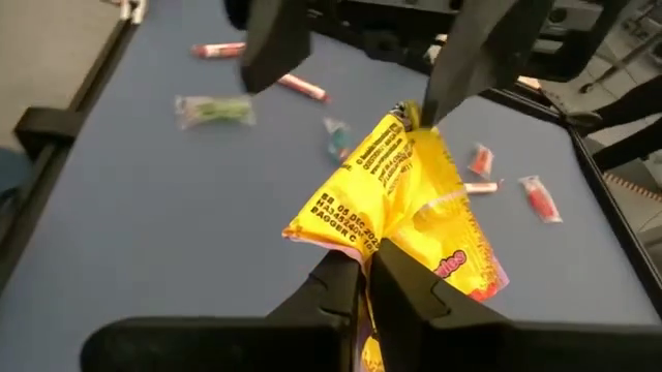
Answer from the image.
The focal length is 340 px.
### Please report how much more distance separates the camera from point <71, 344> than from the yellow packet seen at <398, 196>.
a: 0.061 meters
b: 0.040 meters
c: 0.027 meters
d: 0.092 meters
d

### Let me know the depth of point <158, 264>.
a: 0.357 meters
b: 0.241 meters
b

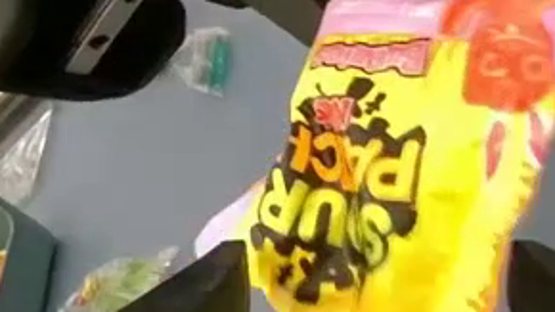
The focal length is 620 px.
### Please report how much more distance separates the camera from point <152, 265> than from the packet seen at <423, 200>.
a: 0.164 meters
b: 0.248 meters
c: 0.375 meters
b

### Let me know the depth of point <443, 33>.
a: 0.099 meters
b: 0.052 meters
a

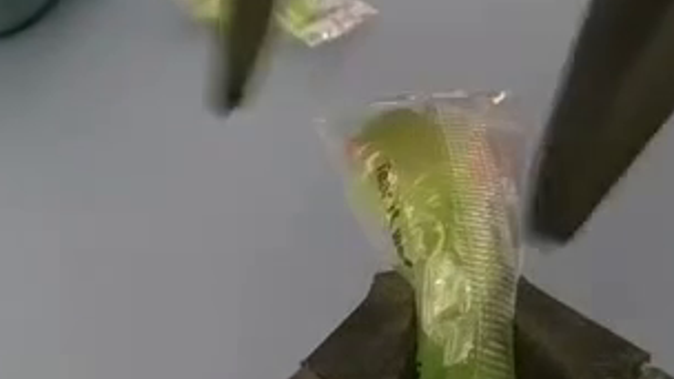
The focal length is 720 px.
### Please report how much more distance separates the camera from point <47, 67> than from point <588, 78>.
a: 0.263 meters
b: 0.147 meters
b

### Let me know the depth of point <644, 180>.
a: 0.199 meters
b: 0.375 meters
a

